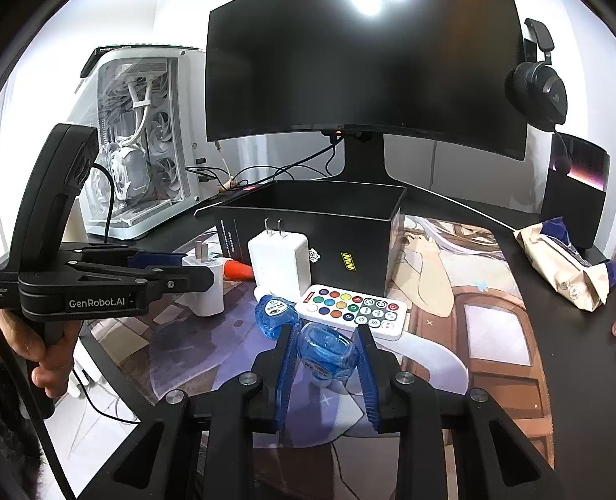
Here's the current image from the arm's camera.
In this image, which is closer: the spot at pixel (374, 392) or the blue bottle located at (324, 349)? the spot at pixel (374, 392)
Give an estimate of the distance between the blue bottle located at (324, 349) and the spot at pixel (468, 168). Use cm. 54.9 centimeters
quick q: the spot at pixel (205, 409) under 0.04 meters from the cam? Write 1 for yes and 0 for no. 0
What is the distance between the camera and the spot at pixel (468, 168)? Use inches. 17.9 inches
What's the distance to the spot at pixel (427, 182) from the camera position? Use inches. 20.1 inches
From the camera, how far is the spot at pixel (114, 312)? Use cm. 9.6 centimeters
